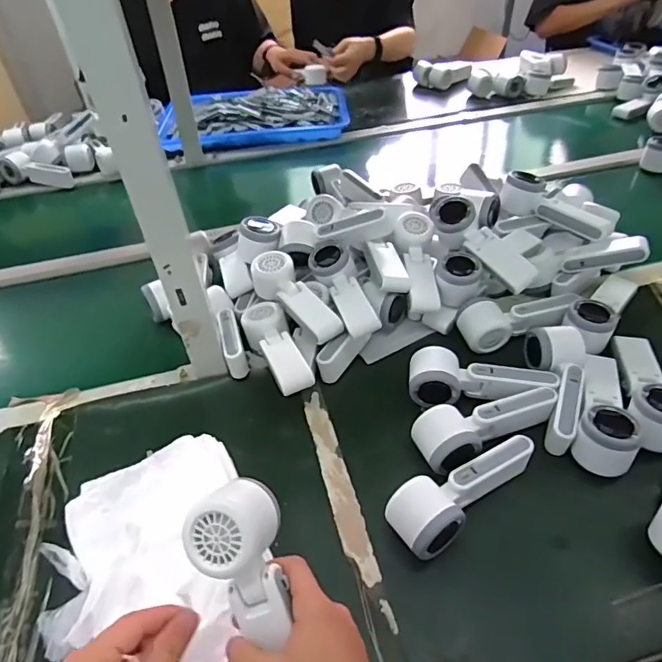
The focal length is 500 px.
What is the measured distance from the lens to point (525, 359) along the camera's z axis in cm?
63.2

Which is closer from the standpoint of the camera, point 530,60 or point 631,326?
point 631,326

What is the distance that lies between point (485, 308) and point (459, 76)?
3.327 feet

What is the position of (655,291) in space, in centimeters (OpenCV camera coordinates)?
(46.6, -5.6, 71.7)

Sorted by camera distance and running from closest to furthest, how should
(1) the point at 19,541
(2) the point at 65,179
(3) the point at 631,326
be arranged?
(1) the point at 19,541 < (3) the point at 631,326 < (2) the point at 65,179

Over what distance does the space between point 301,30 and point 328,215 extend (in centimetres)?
116.5

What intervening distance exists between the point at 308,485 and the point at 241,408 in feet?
0.436

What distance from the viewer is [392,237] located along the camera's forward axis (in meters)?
0.714

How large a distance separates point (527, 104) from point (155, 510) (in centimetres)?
131.0

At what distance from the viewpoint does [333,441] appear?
56.6 cm

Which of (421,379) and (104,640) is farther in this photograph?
(421,379)

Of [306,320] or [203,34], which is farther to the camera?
[203,34]

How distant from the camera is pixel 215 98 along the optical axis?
125.8 centimetres

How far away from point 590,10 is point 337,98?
926 mm

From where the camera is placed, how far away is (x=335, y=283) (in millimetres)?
670

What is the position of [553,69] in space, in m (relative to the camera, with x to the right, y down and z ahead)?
(0.600, -0.704, 1.344)

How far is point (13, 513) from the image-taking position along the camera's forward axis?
20.78 inches

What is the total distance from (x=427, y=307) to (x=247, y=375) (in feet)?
0.812

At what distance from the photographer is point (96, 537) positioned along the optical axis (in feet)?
1.485

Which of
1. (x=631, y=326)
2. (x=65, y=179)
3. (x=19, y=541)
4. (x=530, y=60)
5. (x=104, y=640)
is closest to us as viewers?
(x=104, y=640)

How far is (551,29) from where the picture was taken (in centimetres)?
165.6

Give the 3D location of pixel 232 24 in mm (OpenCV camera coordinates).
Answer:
(-305, -951, 1548)

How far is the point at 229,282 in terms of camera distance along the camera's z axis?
724 mm
